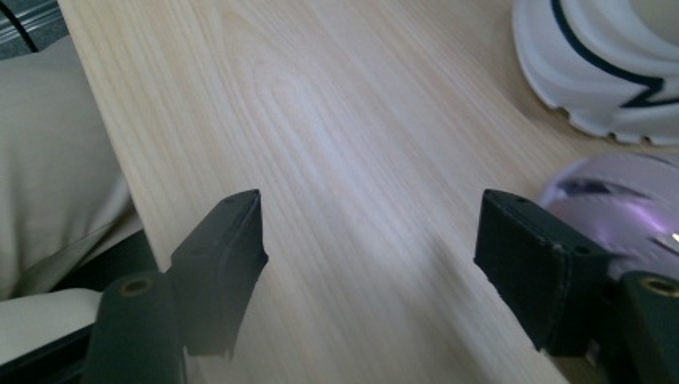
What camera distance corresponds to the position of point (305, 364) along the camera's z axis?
111 millimetres

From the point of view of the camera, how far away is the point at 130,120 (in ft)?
0.488

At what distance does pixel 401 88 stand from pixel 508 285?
0.097 m

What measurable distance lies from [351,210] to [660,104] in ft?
0.378

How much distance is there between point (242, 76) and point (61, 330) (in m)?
0.192

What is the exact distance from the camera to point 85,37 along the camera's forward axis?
0.551ft

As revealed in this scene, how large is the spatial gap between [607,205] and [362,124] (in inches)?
3.45

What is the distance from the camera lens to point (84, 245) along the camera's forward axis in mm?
310

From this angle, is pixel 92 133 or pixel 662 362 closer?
pixel 662 362

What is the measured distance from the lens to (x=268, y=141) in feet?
0.470

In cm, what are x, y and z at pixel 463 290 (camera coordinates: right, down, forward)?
(4.3, 3.4, 11.9)

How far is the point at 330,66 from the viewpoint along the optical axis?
0.517 feet

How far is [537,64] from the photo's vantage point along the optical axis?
133 millimetres

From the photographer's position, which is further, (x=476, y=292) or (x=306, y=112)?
(x=306, y=112)

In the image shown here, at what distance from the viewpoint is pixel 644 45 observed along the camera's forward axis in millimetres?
111

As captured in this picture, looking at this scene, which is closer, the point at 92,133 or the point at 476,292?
the point at 476,292

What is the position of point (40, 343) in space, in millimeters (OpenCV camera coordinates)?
(-174, 89, 202)

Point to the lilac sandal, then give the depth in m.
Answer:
[617, 199], 0.093 m
